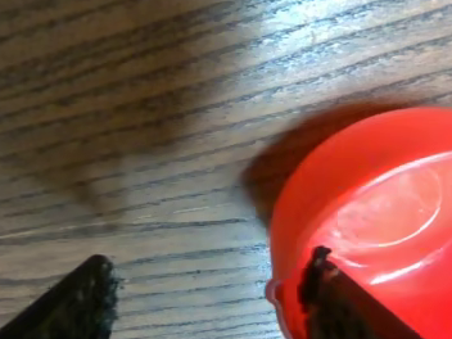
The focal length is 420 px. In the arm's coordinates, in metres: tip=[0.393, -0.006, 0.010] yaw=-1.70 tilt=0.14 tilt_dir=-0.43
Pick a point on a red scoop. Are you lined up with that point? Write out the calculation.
Red scoop: at (446, 234)
Spot straight below the gripper: (209, 239)
Offset right in the image ≈ 0.060 m
Offset up in the image ≈ 0.005 m
Image right, in the arm's axes = (cos(yaw), sin(yaw)) = (cos(-1.70), sin(-1.70)) = (-0.129, -0.992)
Image up, in the arm's axes = (-sin(yaw), cos(yaw)) = (0.992, -0.129)
Move = offset right * image right + offset up * image up = 0.060 * (-0.129, -0.992) + 0.005 * (0.992, -0.129) = (-0.003, -0.060) m
Goal = tip + move = (0.393, -0.006) + (-0.003, -0.060) = (0.390, -0.066) m
Distance to move = sqrt((-0.003)^2 + (-0.060)^2) = 0.060 m
Lined up (within 0.02 m)? 0.060 >= 0.02, so no
